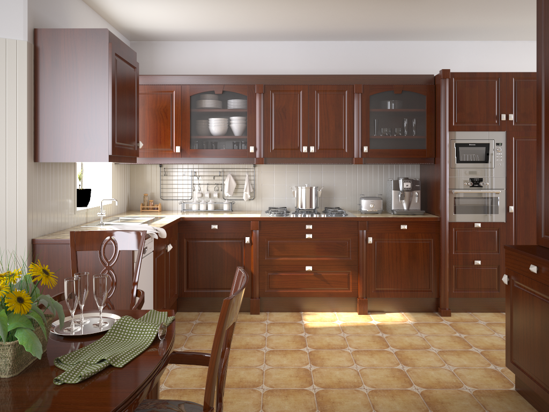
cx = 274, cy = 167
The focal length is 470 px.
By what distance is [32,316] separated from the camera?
1121 millimetres

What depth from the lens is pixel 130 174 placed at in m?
4.57

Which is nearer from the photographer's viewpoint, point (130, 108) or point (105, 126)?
point (105, 126)

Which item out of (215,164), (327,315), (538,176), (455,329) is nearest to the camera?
(538,176)

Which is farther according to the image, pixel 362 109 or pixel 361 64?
pixel 361 64

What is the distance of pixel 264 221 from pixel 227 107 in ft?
3.40

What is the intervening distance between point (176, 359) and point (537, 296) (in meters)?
1.81

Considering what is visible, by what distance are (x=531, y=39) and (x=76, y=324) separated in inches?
183

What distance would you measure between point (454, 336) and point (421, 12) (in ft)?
8.08

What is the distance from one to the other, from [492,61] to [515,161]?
1127mm

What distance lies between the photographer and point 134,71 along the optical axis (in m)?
3.21

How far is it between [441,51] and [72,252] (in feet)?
12.5

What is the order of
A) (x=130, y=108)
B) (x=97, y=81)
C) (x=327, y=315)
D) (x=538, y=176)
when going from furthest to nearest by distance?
(x=327, y=315) → (x=130, y=108) → (x=97, y=81) → (x=538, y=176)

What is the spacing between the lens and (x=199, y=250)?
3.99m

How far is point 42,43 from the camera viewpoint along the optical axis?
2763 millimetres

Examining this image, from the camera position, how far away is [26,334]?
1.06 meters

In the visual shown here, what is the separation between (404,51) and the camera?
15.0 ft

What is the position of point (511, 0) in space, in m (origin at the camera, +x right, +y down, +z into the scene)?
(1.73, -1.22, 3.47)

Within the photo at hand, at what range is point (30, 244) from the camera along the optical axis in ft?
8.94

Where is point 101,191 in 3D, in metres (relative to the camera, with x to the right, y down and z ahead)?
(-1.48, 0.20, 4.05)

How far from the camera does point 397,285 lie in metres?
3.98

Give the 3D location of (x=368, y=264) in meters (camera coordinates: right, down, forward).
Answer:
(0.79, 0.81, 3.98)

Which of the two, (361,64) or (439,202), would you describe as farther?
(361,64)
